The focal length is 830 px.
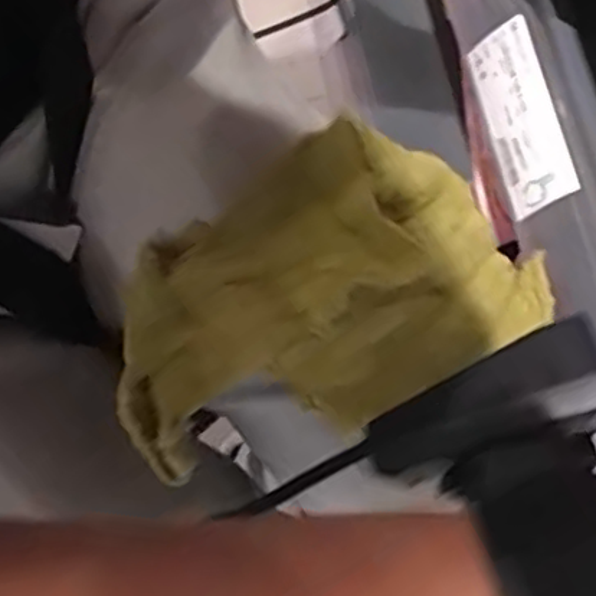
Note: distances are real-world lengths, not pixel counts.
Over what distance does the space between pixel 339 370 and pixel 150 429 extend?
0.07m

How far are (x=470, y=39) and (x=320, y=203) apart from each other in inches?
5.89

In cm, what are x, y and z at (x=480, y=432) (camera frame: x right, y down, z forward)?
(5.0, 3.7, 22.7)

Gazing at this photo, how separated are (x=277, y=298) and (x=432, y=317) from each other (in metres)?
0.07

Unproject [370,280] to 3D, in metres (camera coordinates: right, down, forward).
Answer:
(0.029, -0.007, 0.326)

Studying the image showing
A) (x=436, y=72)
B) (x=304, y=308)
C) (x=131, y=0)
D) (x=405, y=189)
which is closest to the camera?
(x=304, y=308)

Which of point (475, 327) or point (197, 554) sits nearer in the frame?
point (197, 554)

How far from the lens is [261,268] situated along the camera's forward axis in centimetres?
31.8

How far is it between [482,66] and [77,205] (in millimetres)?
211

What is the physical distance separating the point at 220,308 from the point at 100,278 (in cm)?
12.9

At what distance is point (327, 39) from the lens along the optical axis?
2.319 feet

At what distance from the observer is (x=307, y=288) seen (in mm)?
321

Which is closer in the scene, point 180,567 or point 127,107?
point 180,567

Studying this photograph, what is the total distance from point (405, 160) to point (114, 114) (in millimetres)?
142

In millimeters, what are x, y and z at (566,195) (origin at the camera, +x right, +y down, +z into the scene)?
(123, -47, 370)

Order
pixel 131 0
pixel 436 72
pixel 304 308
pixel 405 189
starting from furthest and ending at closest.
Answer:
pixel 436 72, pixel 131 0, pixel 405 189, pixel 304 308

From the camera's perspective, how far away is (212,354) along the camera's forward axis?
290 mm

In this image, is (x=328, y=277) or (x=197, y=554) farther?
(x=328, y=277)

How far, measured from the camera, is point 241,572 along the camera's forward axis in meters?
0.19

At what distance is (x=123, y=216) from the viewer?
0.41m

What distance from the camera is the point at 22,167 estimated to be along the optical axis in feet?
1.23

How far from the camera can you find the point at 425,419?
0.23 meters

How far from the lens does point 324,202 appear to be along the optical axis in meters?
0.33
